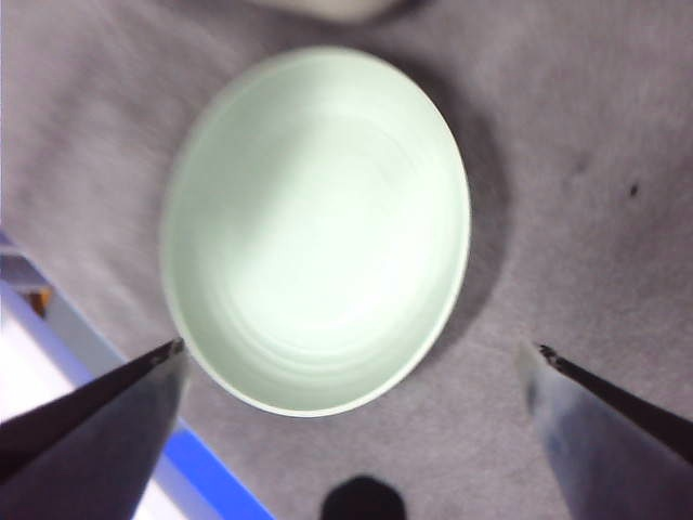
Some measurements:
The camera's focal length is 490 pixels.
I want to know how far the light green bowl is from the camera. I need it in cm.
28.5 centimetres
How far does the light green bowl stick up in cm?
2.4 centimetres
